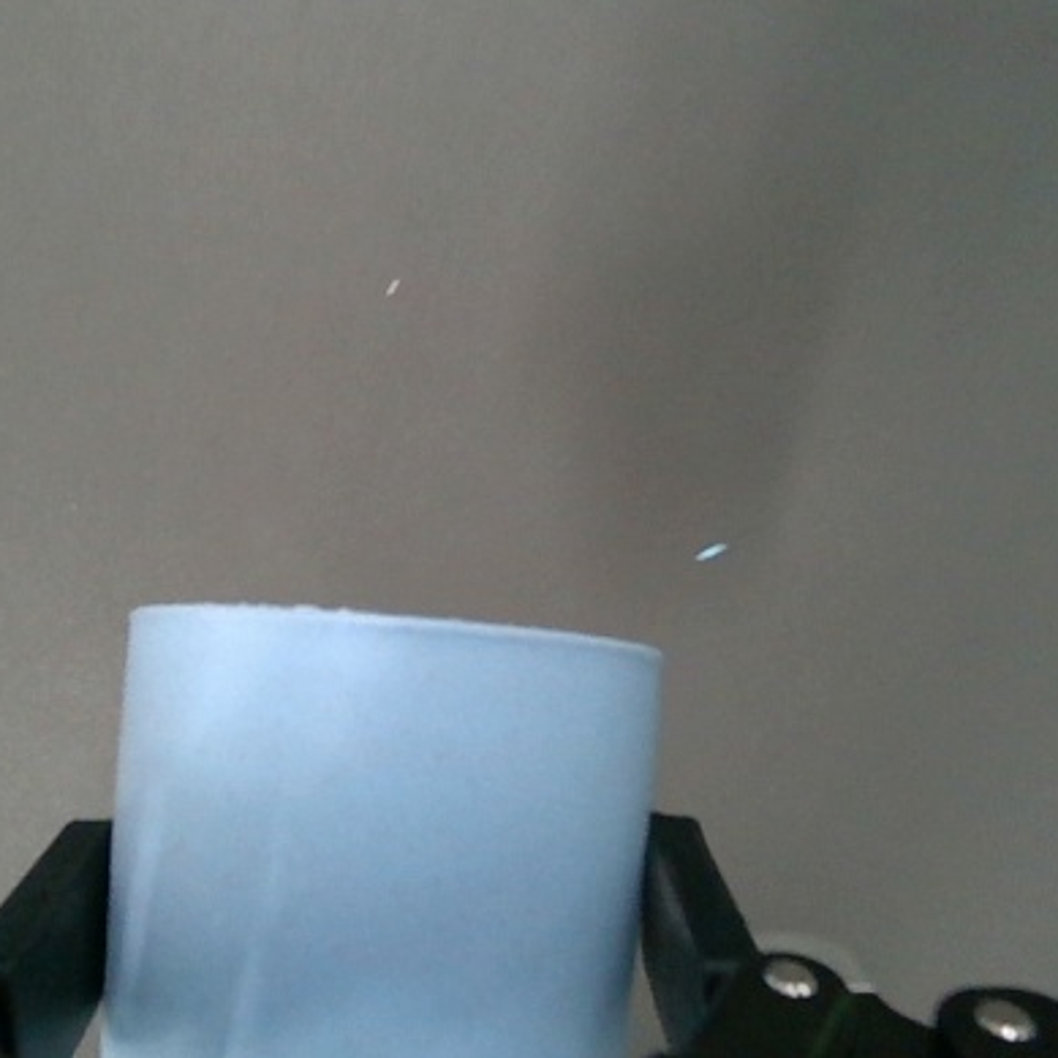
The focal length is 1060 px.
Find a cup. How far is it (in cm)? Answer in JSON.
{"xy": [382, 814], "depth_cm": 10.8}
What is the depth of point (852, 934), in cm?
40.6
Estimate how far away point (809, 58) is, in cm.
38.5
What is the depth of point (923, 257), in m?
0.391
